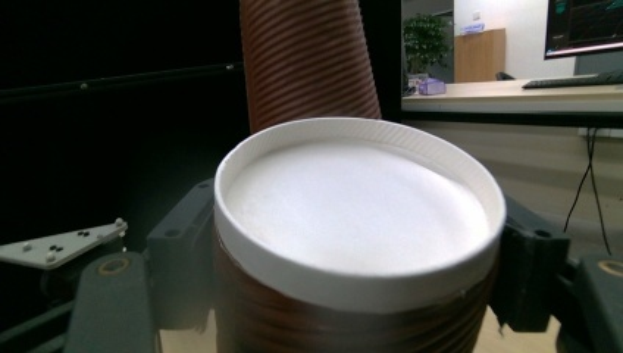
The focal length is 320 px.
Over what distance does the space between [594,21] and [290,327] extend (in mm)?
1811

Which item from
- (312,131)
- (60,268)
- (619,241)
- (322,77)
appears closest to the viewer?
(312,131)

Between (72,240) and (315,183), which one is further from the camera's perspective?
(72,240)

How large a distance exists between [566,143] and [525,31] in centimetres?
309.2

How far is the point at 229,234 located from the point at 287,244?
1.3 cm

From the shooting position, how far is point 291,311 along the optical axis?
6.0 cm

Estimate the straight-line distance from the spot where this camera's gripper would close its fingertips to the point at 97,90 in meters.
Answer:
1.246

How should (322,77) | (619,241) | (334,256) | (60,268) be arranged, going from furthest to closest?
(619,241) → (60,268) → (322,77) → (334,256)

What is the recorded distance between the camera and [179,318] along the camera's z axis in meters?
0.072

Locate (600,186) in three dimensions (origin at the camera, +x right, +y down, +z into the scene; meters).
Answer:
(1.056, 0.038, 1.157)

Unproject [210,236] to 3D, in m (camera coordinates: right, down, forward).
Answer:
(-0.024, 0.014, 0.076)

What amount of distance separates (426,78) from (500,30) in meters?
2.654

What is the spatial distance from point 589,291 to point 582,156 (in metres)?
1.457

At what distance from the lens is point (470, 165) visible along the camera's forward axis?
0.086 m

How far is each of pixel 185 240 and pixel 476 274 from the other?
0.200ft

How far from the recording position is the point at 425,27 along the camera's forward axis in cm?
401.8

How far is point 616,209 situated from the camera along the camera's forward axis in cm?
114.2

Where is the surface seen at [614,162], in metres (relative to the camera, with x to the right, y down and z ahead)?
(1.059, -0.046, 1.105)

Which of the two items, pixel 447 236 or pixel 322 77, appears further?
pixel 322 77

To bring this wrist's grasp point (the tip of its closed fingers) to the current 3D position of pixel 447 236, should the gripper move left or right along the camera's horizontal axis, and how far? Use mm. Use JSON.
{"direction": "right", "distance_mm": 22}

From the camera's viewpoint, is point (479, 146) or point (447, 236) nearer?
point (447, 236)

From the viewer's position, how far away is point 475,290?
65 mm

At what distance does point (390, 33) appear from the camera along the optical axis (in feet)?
4.242

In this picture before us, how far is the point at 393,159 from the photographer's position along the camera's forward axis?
9.6 centimetres

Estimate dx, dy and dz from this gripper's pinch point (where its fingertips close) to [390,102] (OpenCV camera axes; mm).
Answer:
(334, -325, 1270)

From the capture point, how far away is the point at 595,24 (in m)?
1.291

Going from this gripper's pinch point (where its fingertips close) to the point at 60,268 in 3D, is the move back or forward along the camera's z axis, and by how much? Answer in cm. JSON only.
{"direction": "forward", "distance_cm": 12.3}
